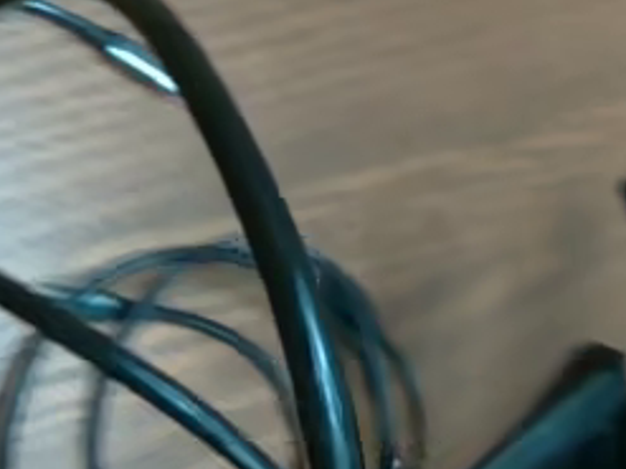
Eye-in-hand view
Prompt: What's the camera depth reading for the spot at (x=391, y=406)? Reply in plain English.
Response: 339mm from the camera.

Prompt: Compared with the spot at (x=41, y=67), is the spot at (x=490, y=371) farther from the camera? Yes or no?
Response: Yes

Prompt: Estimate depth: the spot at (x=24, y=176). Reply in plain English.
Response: 281mm, roughly.

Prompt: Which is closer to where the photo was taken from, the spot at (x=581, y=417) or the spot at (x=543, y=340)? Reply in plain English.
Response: I'd say the spot at (x=581, y=417).

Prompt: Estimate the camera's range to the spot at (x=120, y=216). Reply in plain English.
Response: That's 296mm.

